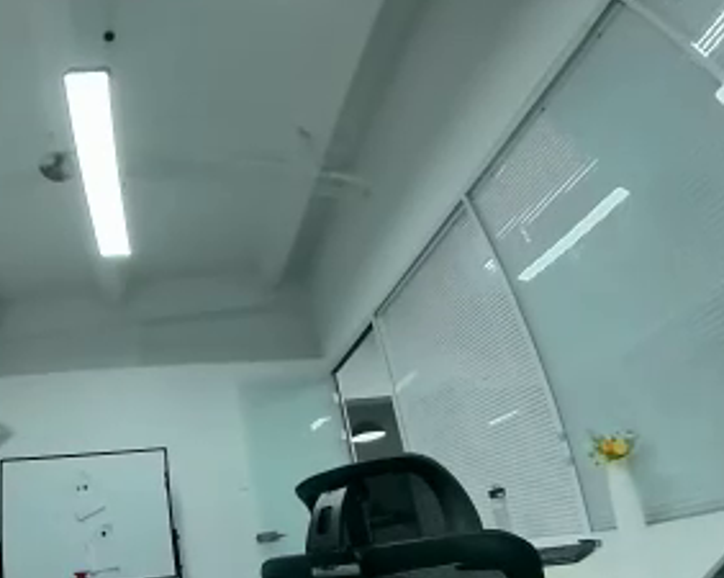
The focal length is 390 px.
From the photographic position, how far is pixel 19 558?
1.416 m

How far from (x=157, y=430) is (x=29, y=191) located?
1.974 metres

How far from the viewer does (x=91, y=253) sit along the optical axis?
262.1 centimetres

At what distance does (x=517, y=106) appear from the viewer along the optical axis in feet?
5.457

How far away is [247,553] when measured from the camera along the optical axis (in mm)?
2247

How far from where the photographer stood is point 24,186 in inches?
81.29

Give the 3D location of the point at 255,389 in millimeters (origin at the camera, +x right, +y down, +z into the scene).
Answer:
(-877, 808, 3056)

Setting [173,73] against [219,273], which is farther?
[219,273]

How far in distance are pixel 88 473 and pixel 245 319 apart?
1.888 m

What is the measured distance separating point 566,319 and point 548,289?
14.3cm

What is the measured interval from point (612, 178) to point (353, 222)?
196.0cm

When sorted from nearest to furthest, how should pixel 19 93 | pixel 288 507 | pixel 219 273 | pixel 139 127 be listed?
pixel 19 93
pixel 139 127
pixel 288 507
pixel 219 273

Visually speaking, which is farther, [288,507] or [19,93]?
[288,507]

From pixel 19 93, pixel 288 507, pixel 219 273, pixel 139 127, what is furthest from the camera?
pixel 219 273

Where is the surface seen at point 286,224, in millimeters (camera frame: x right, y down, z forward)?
(-596, -530, 3184)

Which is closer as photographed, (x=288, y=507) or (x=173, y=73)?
(x=173, y=73)

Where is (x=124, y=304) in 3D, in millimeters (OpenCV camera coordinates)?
(-2081, 42, 3089)

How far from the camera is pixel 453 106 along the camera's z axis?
2.034 metres

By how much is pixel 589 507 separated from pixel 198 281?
3.416 metres

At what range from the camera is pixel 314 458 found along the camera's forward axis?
288.0 cm

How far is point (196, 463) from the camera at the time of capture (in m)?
2.506

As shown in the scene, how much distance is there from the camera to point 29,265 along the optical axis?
2.545 m

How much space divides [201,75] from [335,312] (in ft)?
6.492
